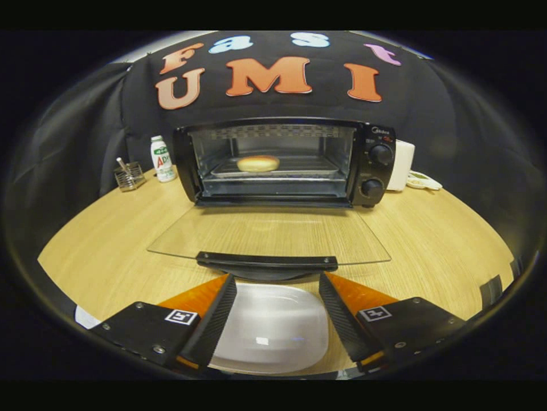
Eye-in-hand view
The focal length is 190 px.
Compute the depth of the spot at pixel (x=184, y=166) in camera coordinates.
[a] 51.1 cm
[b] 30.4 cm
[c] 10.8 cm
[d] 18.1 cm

b

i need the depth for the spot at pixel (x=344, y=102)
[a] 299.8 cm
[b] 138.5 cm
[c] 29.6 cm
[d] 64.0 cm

d

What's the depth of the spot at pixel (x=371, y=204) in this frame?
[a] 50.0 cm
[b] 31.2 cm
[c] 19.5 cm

b

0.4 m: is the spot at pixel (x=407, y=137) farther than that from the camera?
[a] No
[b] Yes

b

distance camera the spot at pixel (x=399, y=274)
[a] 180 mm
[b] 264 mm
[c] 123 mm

a

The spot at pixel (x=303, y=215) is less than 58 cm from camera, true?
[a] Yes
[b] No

a

